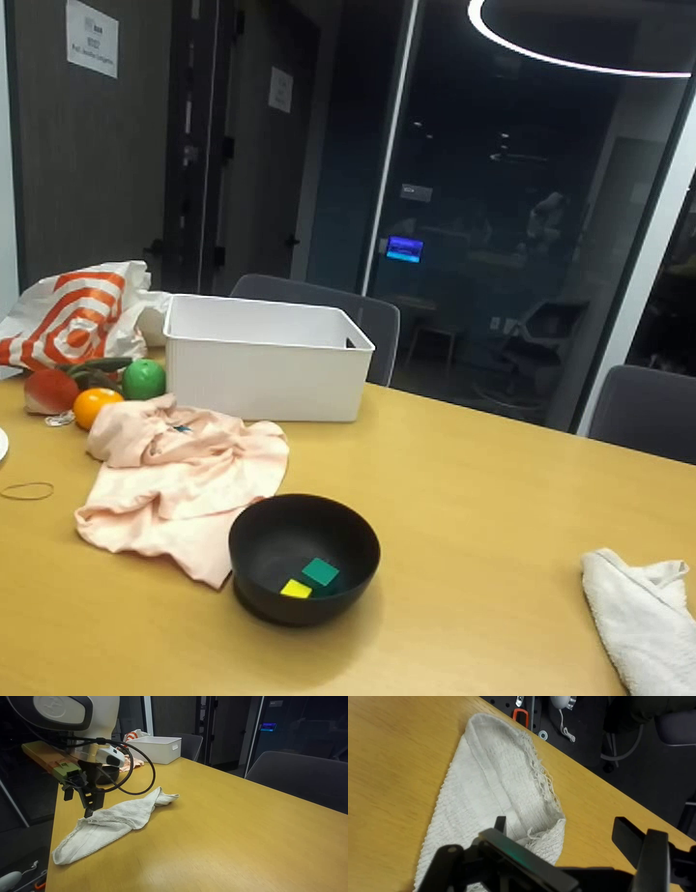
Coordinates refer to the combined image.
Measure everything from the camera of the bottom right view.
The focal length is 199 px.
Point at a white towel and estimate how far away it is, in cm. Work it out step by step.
Pixel: (489, 788)
Edge pixels: (438, 798), (563, 837)
Size in pixels = sqrt((563 - 438)^2 + (837 - 798)^2) = 131 px
Actual size: about 15.1 cm
Depth = focal length * actual size / size in pixels = 199 * 15.1 / 131 = 22.9 cm
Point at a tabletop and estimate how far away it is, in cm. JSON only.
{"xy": [592, 837], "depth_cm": 29.4}
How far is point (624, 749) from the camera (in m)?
1.427
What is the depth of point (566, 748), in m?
0.391
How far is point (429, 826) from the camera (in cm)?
21.6
